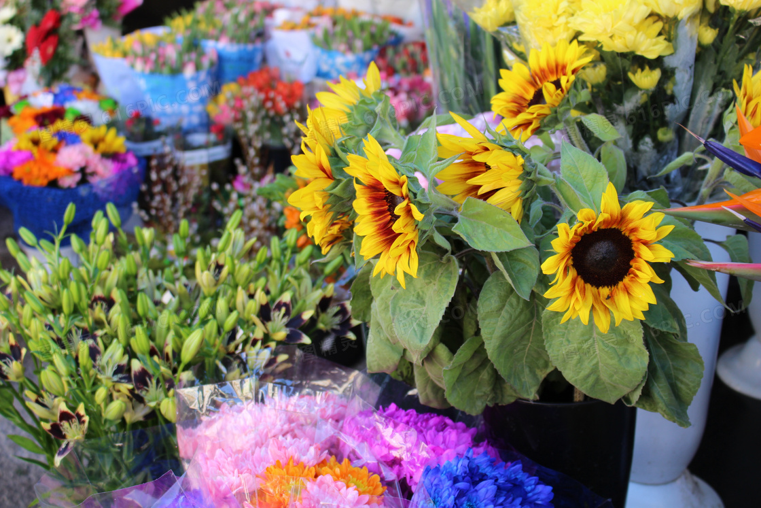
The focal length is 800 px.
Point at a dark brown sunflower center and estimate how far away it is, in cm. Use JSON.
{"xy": [603, 258], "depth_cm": 75.2}
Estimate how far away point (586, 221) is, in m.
0.735
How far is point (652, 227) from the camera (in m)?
0.731
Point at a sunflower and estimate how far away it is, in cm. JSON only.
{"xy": [385, 213], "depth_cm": 77.2}
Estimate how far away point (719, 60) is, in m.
1.015
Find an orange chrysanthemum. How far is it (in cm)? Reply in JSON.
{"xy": [353, 477], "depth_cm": 86.6}
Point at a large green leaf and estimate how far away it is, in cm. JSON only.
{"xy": [513, 336], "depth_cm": 89.5}
